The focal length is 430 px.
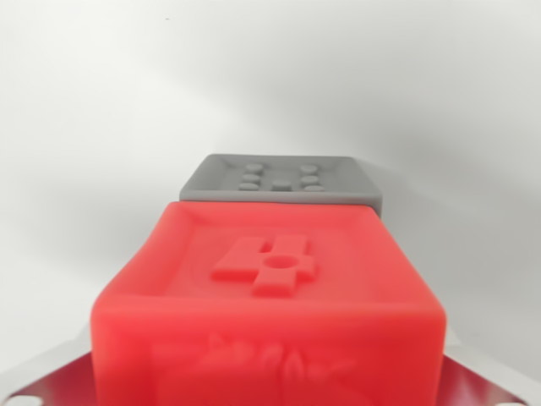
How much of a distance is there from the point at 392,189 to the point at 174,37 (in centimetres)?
9.6

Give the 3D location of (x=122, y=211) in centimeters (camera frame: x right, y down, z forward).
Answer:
(-6.0, 0.3, 16.7)

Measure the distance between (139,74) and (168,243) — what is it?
0.285 feet

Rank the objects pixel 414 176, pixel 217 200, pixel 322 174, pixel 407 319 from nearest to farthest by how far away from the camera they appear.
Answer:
pixel 407 319, pixel 217 200, pixel 322 174, pixel 414 176

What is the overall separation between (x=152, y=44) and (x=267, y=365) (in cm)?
12.2

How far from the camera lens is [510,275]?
0.572ft

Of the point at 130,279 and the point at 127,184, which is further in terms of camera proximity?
the point at 127,184

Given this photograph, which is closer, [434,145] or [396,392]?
[396,392]

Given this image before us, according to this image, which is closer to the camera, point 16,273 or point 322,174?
point 322,174

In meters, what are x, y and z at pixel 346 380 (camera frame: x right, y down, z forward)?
(0.011, 0.029, 0.070)

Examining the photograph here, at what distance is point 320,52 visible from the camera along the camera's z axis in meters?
0.15

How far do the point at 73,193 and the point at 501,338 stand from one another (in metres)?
0.18

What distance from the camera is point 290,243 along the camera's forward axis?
0.09 m

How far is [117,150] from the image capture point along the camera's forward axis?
0.16 metres

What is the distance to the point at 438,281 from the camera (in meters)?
0.17

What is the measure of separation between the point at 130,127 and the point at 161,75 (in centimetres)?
2.2

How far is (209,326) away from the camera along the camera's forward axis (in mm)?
67

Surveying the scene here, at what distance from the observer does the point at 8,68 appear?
0.499ft

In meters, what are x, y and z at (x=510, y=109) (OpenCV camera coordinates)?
(0.084, -0.034, 0.156)

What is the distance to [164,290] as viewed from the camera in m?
0.07

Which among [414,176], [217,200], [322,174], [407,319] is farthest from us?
[414,176]

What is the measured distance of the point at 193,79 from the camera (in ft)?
0.50

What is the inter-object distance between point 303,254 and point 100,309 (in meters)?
0.04
